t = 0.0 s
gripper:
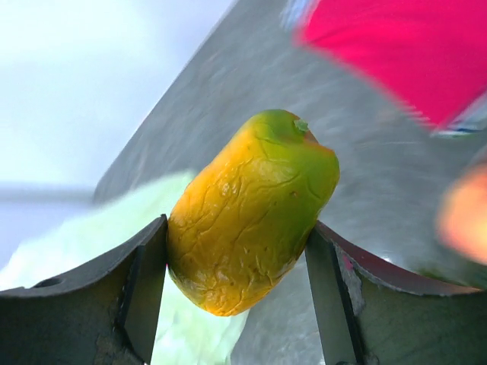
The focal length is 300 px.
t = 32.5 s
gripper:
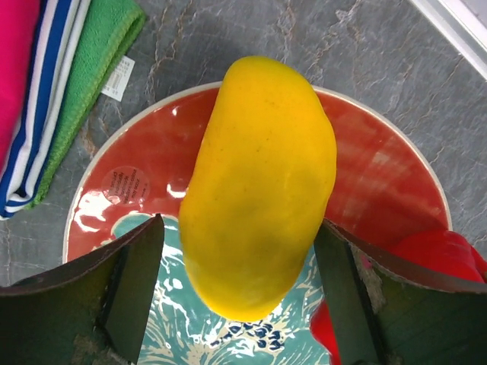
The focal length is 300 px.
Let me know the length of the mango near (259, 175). ~4.3 inches
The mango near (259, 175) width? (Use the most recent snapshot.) ~2.3 inches
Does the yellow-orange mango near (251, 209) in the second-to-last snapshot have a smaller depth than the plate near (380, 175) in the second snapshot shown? yes
